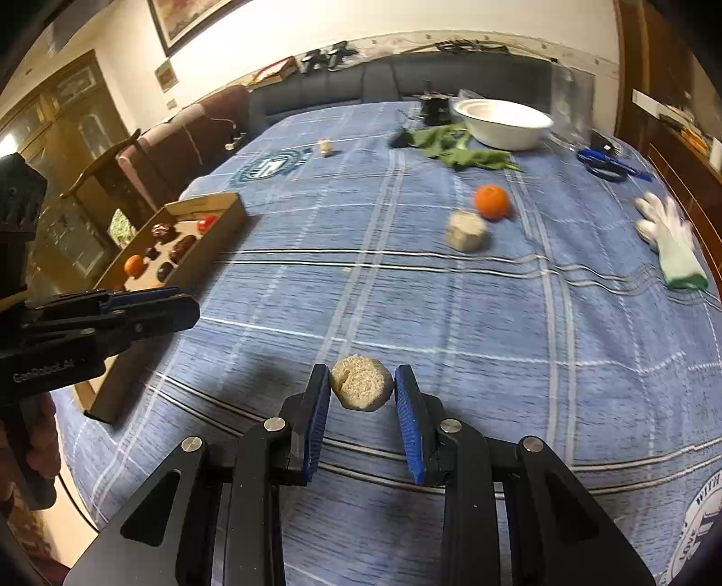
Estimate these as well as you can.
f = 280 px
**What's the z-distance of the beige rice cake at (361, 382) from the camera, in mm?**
113 millimetres

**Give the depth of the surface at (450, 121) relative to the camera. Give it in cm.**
39.7 centimetres

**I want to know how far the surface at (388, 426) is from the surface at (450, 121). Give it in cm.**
48.4 centimetres

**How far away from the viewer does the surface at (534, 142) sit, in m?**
0.278 metres

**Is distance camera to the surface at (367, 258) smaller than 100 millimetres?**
no

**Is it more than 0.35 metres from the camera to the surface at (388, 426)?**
no

